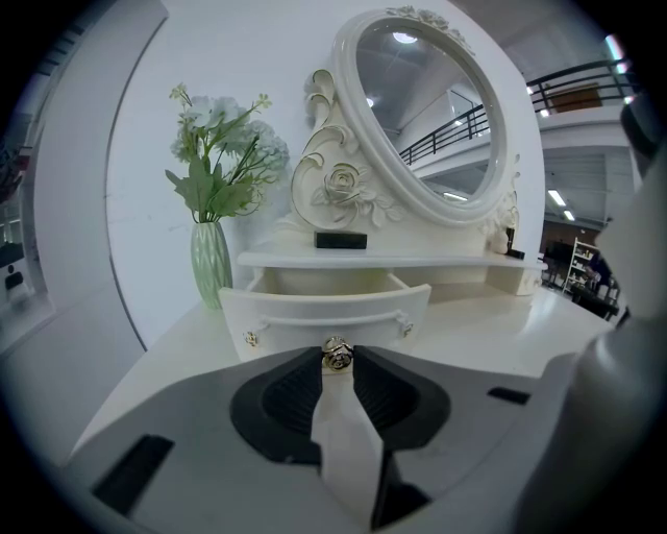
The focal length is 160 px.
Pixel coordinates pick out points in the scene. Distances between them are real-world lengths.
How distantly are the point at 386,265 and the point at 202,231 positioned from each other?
0.756 feet

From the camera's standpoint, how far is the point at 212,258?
17.6 cm

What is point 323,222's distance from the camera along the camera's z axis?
267 millimetres

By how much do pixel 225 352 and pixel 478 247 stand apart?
55.6 cm

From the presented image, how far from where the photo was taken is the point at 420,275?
319mm

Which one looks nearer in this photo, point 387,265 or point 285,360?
point 285,360

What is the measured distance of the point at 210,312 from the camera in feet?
0.634

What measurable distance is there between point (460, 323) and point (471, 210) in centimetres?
27.0

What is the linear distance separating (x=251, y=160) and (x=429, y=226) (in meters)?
0.338

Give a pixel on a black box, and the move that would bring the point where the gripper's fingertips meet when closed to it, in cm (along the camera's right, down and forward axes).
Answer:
[341, 241], offset (-0.1, -8.5, 7.8)

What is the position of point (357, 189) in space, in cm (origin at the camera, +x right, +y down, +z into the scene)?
(3.8, -13.4, 25.1)

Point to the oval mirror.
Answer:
[427, 126]

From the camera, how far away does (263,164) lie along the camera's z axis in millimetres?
169

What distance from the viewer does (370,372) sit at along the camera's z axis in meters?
0.080

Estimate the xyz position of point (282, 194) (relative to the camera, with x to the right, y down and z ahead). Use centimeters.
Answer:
(-9.1, -12.6, 24.9)

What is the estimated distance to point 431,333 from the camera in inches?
7.07

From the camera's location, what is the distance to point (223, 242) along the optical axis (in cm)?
19.3

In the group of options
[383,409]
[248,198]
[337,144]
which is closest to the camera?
[383,409]

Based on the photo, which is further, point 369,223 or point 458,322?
point 369,223
